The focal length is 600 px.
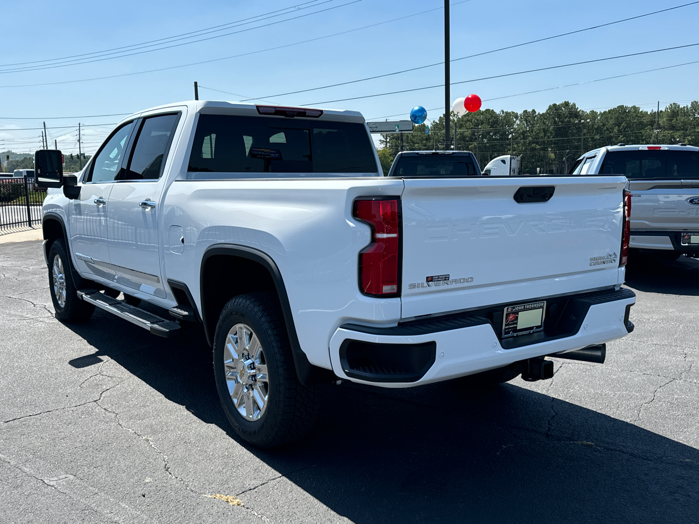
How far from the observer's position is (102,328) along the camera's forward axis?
6.58m

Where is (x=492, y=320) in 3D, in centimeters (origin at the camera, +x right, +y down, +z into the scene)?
(74, 30, 312)

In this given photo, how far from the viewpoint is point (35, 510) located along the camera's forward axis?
9.68 ft

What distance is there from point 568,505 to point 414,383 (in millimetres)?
1018

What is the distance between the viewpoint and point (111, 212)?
16.9 feet

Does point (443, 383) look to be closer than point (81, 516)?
No

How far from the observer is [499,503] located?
3.00 metres

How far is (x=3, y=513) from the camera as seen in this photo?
292cm

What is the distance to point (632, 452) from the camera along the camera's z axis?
357 cm

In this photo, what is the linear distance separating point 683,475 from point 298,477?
2.09m

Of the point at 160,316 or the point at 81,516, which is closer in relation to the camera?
the point at 81,516

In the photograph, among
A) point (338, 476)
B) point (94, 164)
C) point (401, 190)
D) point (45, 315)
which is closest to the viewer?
point (401, 190)

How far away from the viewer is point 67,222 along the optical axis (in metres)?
6.25

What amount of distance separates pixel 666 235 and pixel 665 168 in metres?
1.72

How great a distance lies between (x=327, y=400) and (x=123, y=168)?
8.79 ft

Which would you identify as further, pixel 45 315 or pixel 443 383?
pixel 45 315

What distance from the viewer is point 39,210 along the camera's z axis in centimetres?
2631

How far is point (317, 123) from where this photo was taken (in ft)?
16.6

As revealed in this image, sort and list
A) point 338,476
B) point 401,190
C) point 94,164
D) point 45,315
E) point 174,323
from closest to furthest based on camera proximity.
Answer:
point 401,190
point 338,476
point 174,323
point 94,164
point 45,315

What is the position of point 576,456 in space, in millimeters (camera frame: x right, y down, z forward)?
(1332, 1139, 3535)

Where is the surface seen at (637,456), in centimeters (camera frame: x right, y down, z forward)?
(168, 114, 351)

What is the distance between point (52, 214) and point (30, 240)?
11275 mm

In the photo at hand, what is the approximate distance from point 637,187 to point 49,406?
26.5 feet
